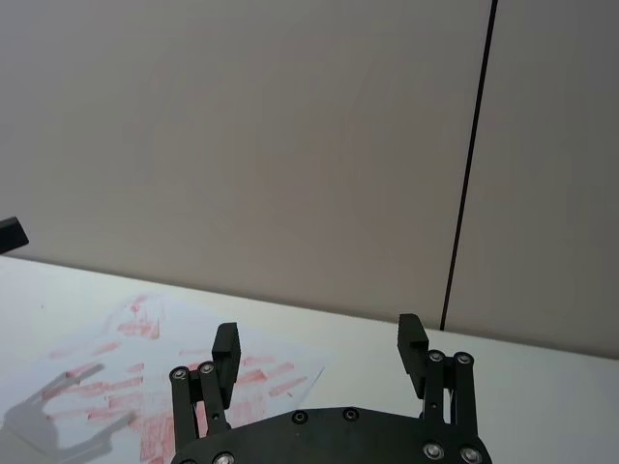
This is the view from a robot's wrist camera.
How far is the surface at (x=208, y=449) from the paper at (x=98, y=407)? roughly 332 mm
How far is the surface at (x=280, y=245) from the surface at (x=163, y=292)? roughly 189 mm
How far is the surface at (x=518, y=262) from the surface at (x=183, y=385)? roughly 351 mm
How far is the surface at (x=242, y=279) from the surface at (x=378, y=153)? roughly 252 mm
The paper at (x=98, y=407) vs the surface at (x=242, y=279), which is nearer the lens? The paper at (x=98, y=407) is nearer the lens.
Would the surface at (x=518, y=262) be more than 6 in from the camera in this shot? yes
